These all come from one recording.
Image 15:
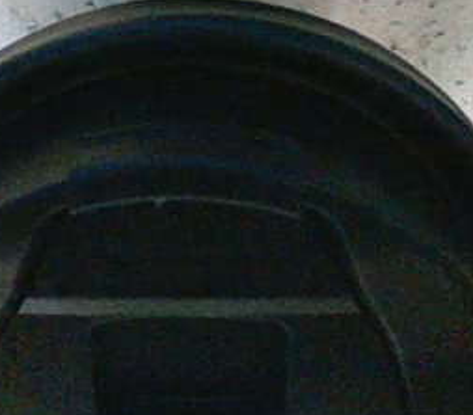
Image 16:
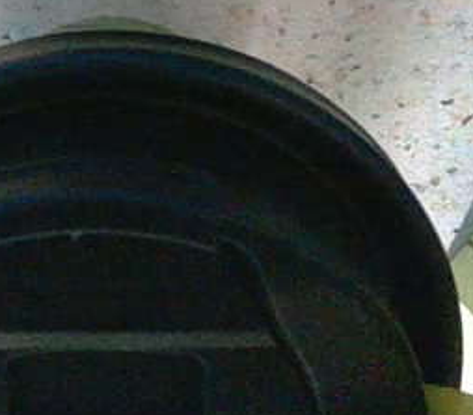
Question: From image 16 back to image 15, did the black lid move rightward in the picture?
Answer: yes

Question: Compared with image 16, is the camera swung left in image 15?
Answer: yes

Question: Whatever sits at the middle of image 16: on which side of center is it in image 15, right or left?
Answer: right

